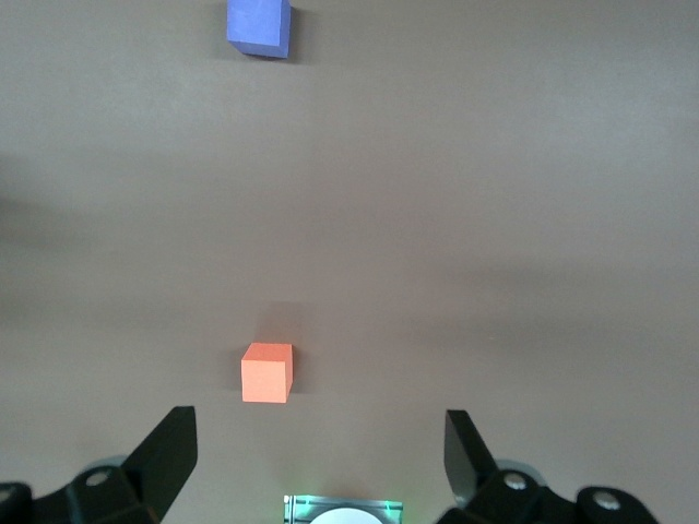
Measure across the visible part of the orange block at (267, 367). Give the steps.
Physical span: about 8.0 cm
Edge pixels: (267, 344), (267, 402)
Span in pixels = 402 - 344 = 58 px
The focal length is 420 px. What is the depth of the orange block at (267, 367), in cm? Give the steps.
Depth = focal length * physical span / span in pixels = 420 * 8.0 / 58 = 57.9 cm
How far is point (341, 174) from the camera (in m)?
0.57
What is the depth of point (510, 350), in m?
0.63
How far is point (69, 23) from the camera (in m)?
0.52
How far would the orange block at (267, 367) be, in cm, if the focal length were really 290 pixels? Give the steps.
Depth = focal length * physical span / span in pixels = 290 * 8.0 / 58 = 40.0 cm
